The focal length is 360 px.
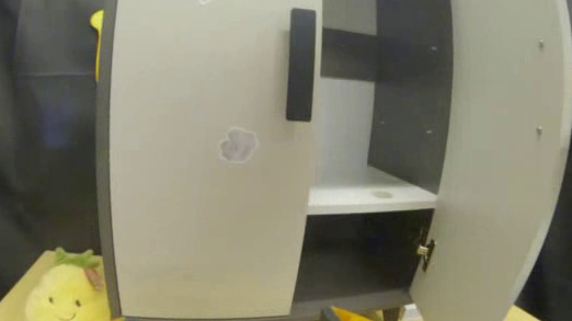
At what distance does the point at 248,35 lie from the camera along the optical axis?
0.406m

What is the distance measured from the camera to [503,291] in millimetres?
375

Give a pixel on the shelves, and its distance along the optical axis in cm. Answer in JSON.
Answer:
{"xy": [370, 195], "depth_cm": 56.3}

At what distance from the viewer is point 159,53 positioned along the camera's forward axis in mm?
383

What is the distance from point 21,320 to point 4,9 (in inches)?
36.90

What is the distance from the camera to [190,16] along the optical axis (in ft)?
1.253

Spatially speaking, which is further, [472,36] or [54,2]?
[54,2]

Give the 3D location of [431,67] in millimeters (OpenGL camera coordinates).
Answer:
(270, 185, -578)

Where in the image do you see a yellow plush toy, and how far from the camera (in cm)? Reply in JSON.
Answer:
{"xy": [64, 294], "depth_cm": 45.1}

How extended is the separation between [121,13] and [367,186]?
1.685ft

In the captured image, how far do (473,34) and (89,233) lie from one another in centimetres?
107.4

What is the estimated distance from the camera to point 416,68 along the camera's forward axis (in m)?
0.619

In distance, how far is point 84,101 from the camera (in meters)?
0.819

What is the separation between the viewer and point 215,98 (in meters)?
0.413

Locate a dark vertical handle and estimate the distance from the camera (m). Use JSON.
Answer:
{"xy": [301, 66], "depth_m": 0.393}

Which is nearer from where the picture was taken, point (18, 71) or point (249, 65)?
point (249, 65)

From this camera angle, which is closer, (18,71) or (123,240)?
(123,240)

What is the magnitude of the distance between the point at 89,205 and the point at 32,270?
27.5cm

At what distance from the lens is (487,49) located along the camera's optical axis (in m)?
0.428

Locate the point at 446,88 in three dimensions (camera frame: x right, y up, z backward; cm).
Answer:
(27.9, 13.4, -54.4)
